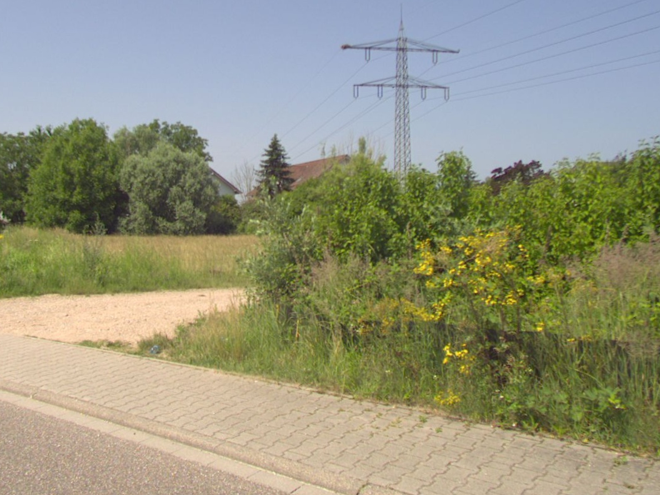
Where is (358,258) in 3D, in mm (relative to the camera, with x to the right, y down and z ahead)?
(284, 112, 6917)

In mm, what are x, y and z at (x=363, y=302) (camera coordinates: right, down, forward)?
(278, 485, 5848)

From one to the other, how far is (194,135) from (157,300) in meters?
58.2

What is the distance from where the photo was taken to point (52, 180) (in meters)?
50.7

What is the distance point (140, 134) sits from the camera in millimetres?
63450

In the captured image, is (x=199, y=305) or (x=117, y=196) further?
(x=117, y=196)

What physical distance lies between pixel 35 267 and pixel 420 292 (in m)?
9.31

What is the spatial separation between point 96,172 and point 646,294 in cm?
5283

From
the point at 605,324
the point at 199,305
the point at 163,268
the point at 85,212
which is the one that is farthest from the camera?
the point at 85,212

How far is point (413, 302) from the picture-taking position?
20.1 ft

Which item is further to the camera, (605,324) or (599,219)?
(599,219)

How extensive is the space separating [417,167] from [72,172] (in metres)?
48.8

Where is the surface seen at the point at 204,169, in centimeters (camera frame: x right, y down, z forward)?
(-1207, -728, 5866)

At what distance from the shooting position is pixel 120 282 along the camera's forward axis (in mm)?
13321

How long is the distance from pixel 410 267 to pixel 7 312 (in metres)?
6.52

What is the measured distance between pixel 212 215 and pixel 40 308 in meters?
50.5

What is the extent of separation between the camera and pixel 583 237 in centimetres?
671

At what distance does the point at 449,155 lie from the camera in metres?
7.13

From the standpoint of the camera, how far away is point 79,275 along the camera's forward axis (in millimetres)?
13037

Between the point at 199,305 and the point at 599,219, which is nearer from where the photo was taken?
the point at 599,219

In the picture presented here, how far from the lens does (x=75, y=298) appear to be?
11.5 meters

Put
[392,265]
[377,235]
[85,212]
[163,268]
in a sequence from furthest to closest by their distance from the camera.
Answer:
[85,212] → [163,268] → [377,235] → [392,265]

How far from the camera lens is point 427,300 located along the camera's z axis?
618 centimetres
